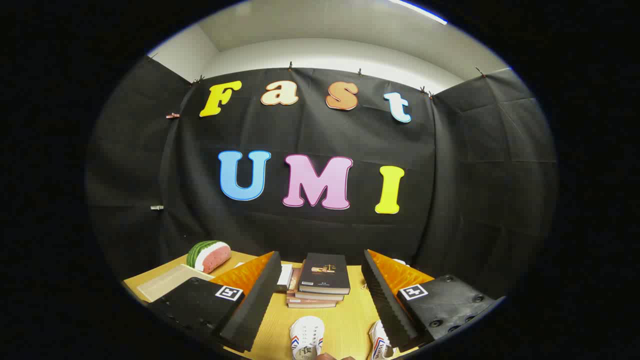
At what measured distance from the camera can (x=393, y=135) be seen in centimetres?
94.6

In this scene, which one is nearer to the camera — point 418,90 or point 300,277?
point 300,277

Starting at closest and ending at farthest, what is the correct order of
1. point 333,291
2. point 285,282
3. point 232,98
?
point 333,291 < point 285,282 < point 232,98

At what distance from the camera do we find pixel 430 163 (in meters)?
0.971

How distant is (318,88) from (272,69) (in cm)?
43.7

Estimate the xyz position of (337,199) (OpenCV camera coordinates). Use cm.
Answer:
(7.1, 8.2, 90.8)

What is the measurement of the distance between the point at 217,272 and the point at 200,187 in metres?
0.626

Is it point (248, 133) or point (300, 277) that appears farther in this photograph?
point (248, 133)

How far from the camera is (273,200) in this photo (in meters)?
0.883

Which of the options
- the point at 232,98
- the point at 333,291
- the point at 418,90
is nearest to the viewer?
the point at 333,291

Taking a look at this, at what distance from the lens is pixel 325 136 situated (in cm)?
90.6

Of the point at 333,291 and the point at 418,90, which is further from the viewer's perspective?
the point at 418,90

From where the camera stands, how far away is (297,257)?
2.913ft

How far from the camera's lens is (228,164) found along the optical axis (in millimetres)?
862

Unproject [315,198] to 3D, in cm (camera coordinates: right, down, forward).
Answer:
(-5.4, 7.4, 89.8)

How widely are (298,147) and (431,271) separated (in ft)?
4.390

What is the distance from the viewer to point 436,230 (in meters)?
0.908

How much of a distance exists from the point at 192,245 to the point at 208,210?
0.392 m

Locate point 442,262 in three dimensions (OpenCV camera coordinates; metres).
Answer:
(0.823, 0.615, 0.809)

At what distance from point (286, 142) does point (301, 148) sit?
9.3cm

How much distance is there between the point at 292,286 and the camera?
0.488 meters

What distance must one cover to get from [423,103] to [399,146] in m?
0.565

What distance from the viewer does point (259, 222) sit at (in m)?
0.876
